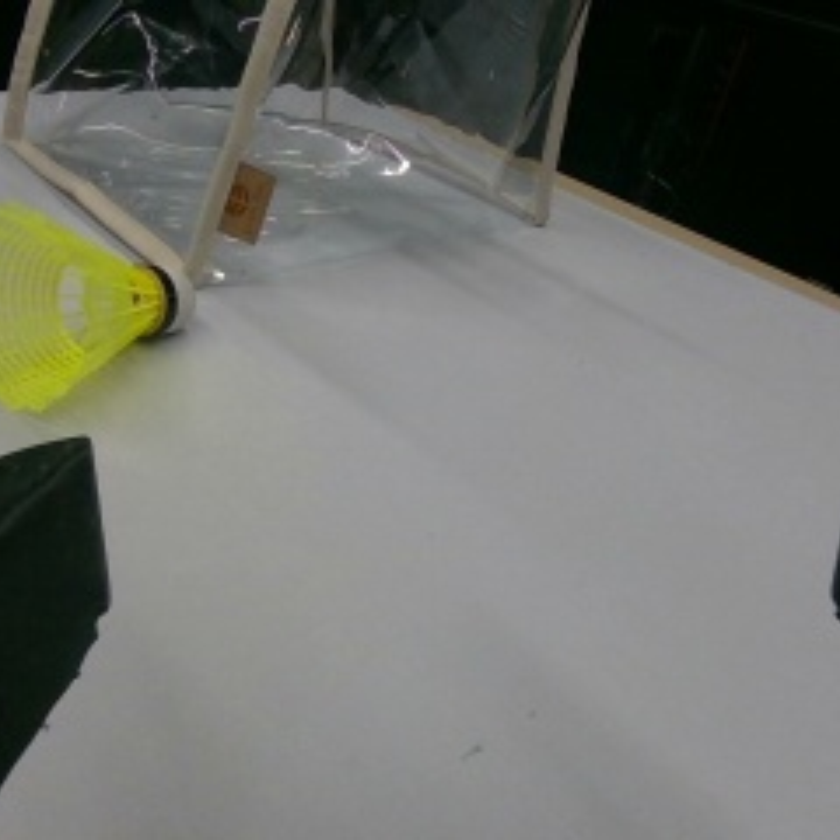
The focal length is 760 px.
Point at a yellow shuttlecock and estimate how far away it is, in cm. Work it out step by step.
Position in the image: (54, 302)
Opposite edges: (11, 407), (87, 242)
Apparent span = √((87 - 11)² + (407 - 242)²) = 182 px
Real span ≈ 6.1 cm
Depth = focal length · real span / apparent span = 760 · 6.1 / 182 = 25.5 cm
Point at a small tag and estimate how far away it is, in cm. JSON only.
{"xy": [250, 201], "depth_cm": 32.7}
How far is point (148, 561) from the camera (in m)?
0.205
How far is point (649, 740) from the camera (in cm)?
18.5
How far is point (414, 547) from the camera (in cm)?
22.6
